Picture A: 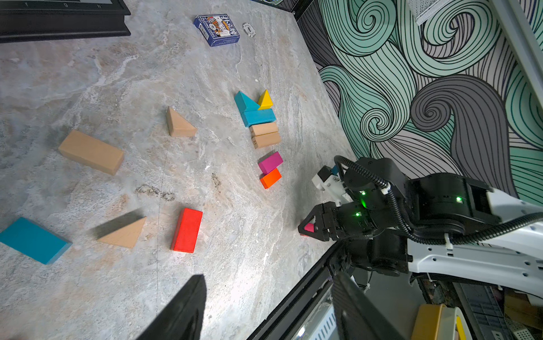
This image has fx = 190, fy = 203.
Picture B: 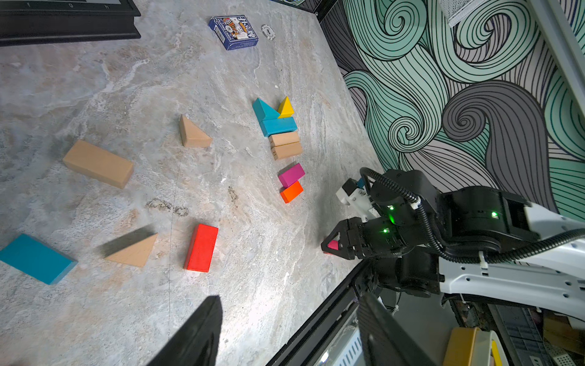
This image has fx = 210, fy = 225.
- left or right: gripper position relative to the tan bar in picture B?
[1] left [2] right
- 2
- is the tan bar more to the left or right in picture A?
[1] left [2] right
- 1
